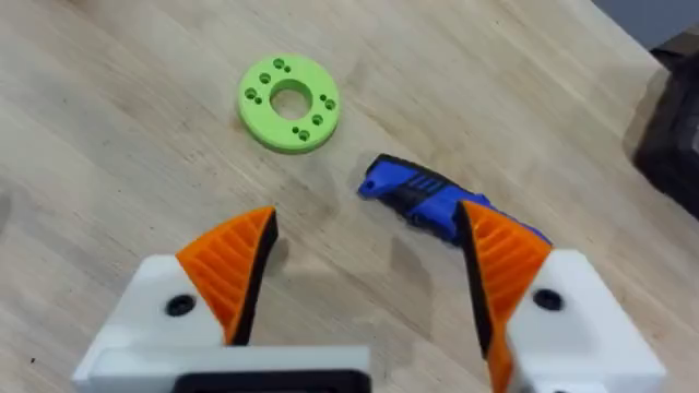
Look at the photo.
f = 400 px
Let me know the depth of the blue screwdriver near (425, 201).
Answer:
It's about 13.4 inches away.
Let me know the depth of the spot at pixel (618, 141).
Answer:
It's about 18.3 inches away.
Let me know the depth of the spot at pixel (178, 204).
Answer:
It's about 13.0 inches away.
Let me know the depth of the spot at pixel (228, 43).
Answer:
It's about 14.5 inches away.
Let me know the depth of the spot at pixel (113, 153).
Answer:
It's about 12.8 inches away.
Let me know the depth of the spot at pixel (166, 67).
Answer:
It's about 13.8 inches away.
